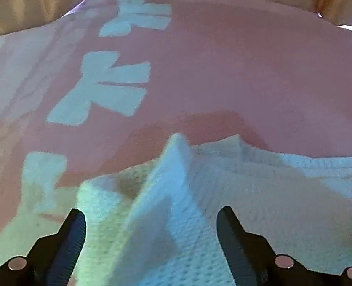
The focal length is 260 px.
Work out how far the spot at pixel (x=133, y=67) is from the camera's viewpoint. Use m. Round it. That's 0.28 m.
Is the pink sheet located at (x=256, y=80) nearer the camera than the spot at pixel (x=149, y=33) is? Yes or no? yes
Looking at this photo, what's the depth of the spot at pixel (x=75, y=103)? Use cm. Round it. It's 25 cm away.
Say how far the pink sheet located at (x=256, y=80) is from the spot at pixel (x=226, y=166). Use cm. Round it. My estimate is 13 cm.
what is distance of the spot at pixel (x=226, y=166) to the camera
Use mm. Looks like 200 mm.
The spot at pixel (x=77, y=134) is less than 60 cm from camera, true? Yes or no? yes
